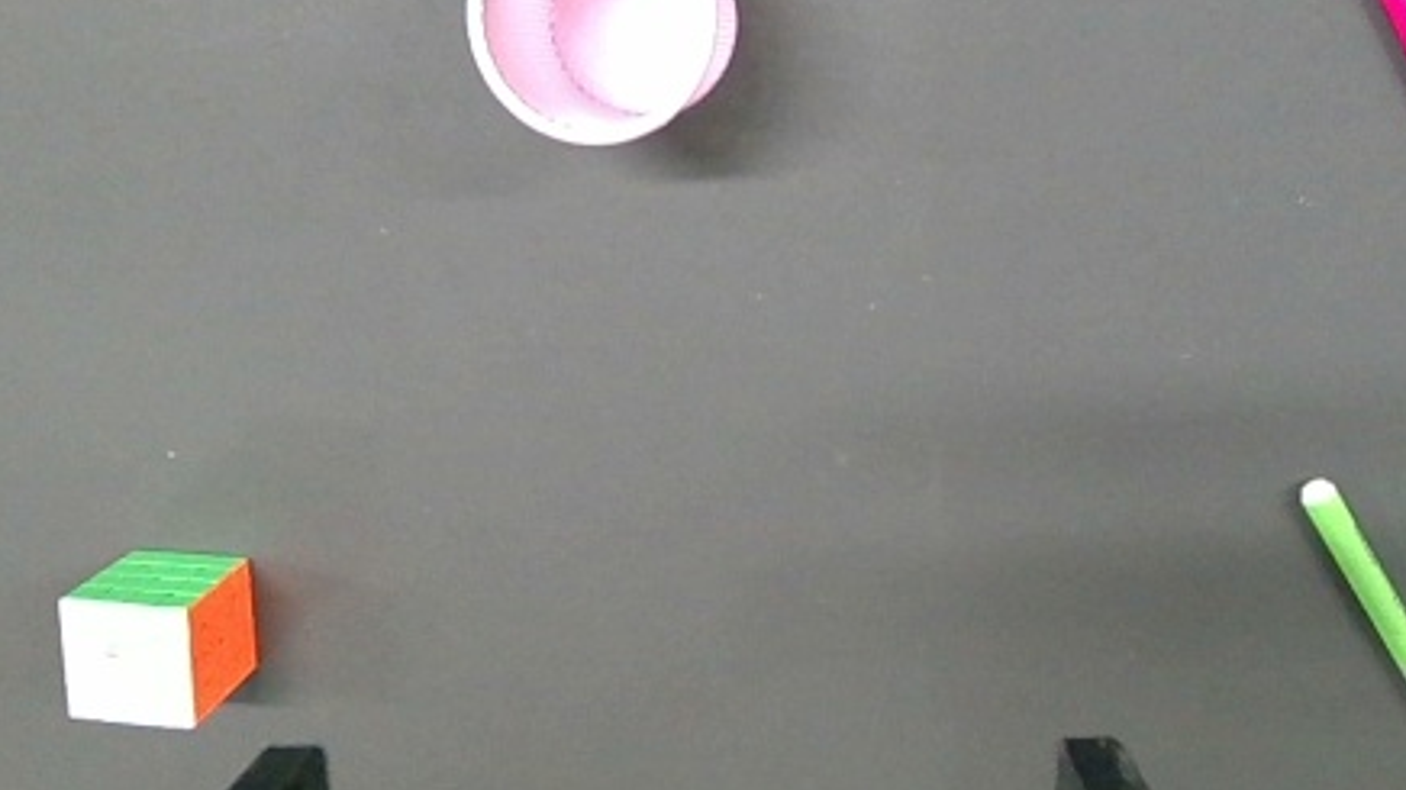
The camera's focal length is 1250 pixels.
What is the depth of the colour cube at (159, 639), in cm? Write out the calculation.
Physical size ≈ 8.4 cm
Edges: (159, 549), (159, 727)
Apparent size = 727 − 549 = 178 px
Distance from the camera = focal length × physical size ÷ apparent size = 1250 × 8.4 ÷ 178 = 59.0 cm
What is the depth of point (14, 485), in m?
0.610
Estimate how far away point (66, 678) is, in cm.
63.3
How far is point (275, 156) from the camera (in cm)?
56.1
